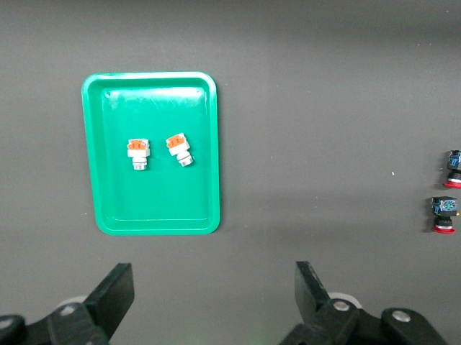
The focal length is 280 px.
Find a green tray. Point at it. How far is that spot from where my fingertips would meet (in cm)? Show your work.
Where the fingertips would meet: pixel (215, 280), depth ≈ 16.4 cm
Green tray: pixel (168, 198), depth ≈ 60.7 cm
Ahead = object depth - fingertip depth = 60.7 - 16.4 = 44.3 cm
Right of the fingertips ≈ -12.8 cm
Down from the fingertips ≈ -1.3 cm
Total distance = sqrt(ahead^2 + right^2 + down^2) = sqrt(44.3^2 + (-12.8)^2 + (-1.3)^2) = 46.1 cm
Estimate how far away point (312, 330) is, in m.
0.09
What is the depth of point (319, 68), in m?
0.56
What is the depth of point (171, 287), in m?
0.65
